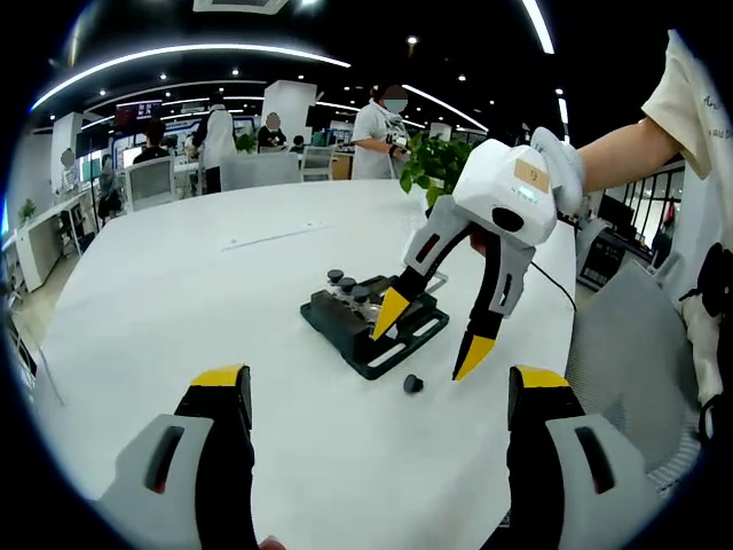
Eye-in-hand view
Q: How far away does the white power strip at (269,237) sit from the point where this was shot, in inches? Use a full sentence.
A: The white power strip at (269,237) is at a depth of 19.3 in.
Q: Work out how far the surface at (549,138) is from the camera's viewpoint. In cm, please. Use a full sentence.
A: The z-distance from the camera to the surface at (549,138) is 11.3 cm.
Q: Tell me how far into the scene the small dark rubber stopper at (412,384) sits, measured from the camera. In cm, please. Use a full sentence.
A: The small dark rubber stopper at (412,384) sits 20.5 cm from the camera.
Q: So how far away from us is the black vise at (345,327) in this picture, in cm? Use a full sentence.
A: The black vise at (345,327) sits 22.6 cm from the camera.
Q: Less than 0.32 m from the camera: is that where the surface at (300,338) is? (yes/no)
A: yes
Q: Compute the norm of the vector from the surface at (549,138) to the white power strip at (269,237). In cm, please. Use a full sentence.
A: The distance separating the surface at (549,138) and the white power strip at (269,237) is roughly 51.1 cm.
